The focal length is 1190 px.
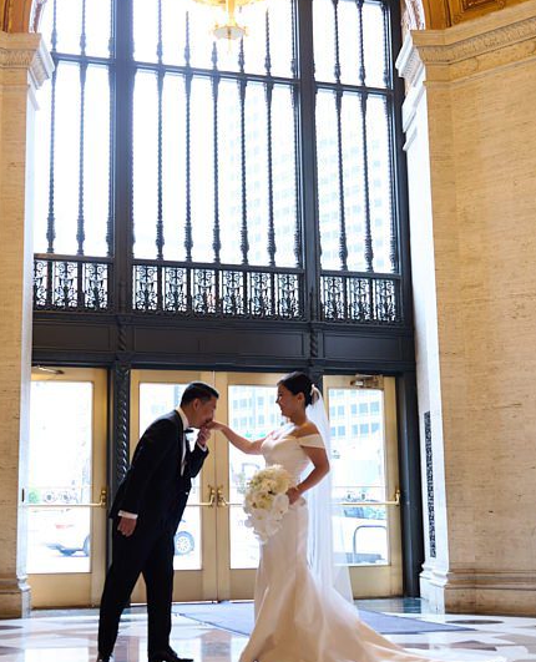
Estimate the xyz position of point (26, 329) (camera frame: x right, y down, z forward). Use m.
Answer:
(-2.33, -0.01, 11.53)

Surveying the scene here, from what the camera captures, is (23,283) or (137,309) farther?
(137,309)

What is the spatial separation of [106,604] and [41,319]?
22.7ft

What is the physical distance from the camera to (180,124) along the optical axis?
15.3 meters

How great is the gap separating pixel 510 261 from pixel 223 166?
16.6 ft

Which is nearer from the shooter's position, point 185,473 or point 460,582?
point 185,473

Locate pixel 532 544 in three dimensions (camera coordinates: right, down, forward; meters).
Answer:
(2.42, 1.94, 11.17)

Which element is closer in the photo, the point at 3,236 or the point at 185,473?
the point at 185,473

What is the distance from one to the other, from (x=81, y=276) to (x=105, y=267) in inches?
13.0

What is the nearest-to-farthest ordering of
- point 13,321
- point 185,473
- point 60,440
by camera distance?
point 185,473 → point 13,321 → point 60,440

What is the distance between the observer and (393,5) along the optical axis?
16710mm

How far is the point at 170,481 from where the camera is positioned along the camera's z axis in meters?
7.44

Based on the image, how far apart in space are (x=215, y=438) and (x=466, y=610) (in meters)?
4.43

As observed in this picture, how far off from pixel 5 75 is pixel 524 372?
5.78 m

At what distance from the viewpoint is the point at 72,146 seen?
14.7 metres

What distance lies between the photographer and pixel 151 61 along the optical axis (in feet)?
50.1

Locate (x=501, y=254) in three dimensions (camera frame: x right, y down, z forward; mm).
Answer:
(2272, -743, 11648)

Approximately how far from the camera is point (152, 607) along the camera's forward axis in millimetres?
7581

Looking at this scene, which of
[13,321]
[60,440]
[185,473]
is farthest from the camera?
[60,440]

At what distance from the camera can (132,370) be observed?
1445 centimetres

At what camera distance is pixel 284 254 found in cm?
1545

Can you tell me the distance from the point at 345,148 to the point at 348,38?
165 cm

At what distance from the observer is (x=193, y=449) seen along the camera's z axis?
25.7 feet
